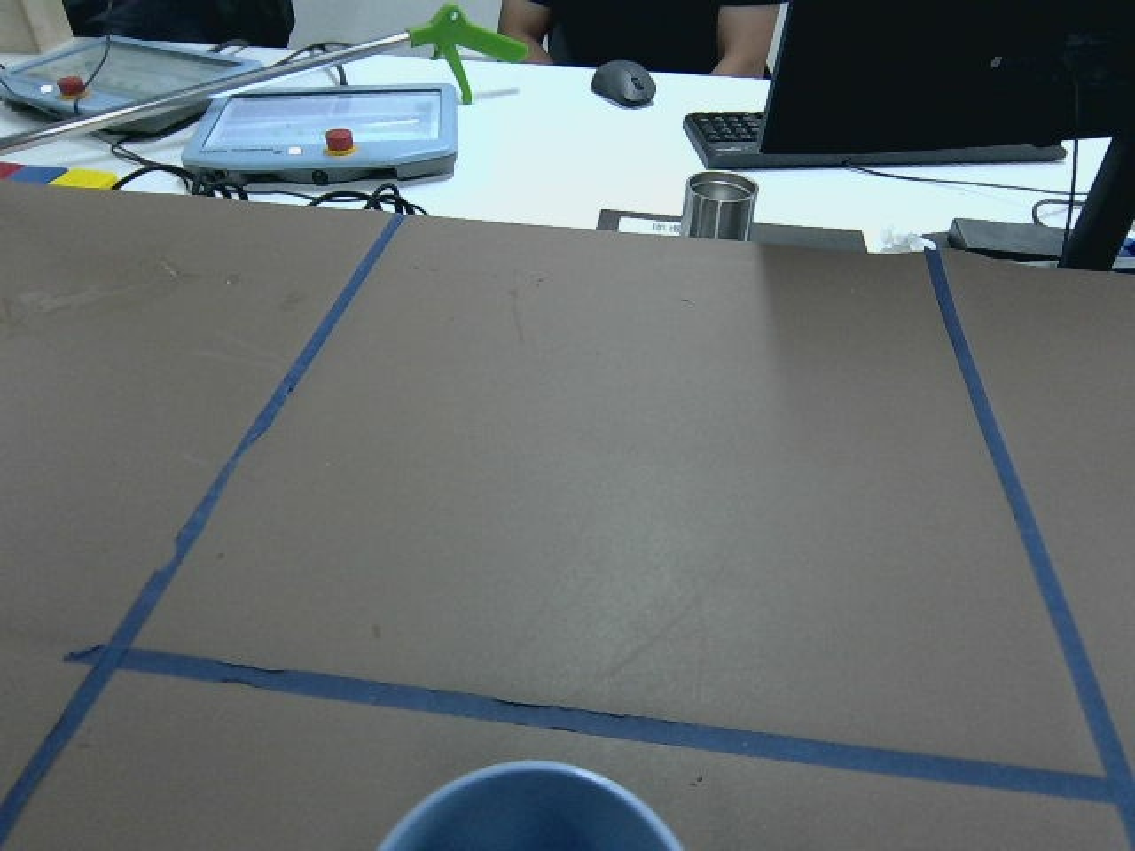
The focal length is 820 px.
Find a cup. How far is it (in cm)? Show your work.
Location: (719, 202)
Edge pixels: (683, 201), (752, 209)
Span in the image = sqrt((752 - 683)^2 + (209 - 201)^2) = 69 px
True span: about 5.3 cm
Distance from the camera = focal length * true span / span in the image = 820 * 5.3 / 69 = 63.0 cm
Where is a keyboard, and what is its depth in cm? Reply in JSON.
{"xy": [727, 137], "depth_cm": 98.3}
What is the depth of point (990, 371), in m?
0.50
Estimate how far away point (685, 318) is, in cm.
53.3
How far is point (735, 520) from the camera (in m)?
0.40
